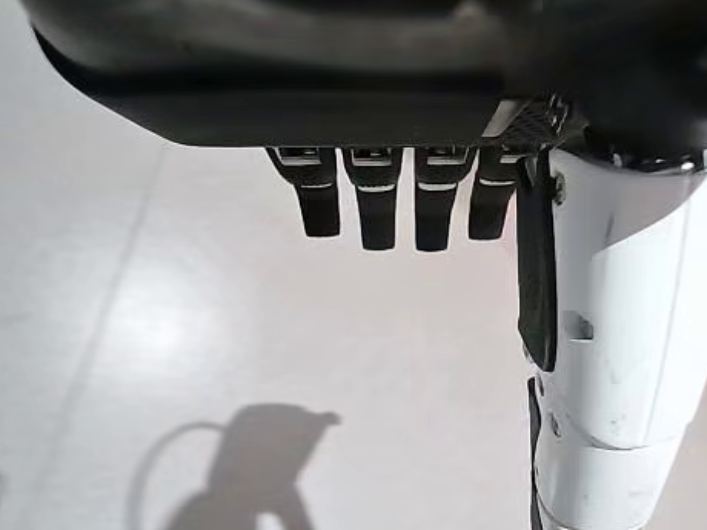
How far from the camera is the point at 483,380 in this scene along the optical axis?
606mm

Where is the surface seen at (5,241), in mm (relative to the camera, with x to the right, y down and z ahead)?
(-371, -24, 582)

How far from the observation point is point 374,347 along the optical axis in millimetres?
598

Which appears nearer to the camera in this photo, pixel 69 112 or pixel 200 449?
pixel 200 449

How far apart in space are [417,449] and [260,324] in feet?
0.739

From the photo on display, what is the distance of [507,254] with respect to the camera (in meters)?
0.723

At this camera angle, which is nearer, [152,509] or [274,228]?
[152,509]

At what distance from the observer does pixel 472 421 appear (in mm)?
574

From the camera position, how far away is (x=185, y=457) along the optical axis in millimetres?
494

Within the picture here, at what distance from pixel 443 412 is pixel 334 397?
130mm

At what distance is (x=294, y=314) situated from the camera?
0.599 metres

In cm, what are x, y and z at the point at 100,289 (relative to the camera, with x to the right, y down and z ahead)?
(-26.8, 2.7, 56.8)

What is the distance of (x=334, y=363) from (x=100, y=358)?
0.771 feet

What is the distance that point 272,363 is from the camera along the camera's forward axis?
0.562m

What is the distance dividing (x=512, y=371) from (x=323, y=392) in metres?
0.246

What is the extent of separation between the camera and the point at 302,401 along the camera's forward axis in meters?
0.546

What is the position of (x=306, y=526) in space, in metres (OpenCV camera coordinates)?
(-0.044, 0.251, 0.481)

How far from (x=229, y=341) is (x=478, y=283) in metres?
0.338

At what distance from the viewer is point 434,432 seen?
1.829ft
